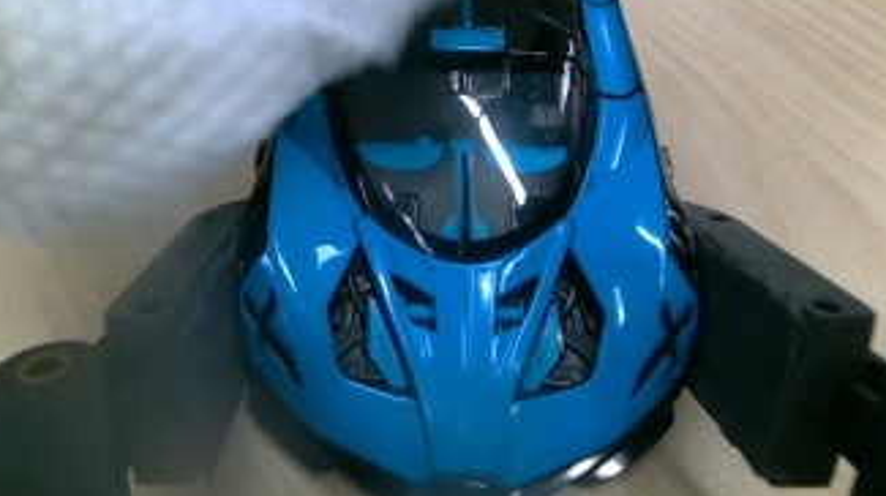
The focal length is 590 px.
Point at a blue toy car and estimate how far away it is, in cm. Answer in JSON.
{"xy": [470, 312], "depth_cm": 7.4}
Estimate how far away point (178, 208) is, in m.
0.117
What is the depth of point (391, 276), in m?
0.076
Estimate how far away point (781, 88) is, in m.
0.132
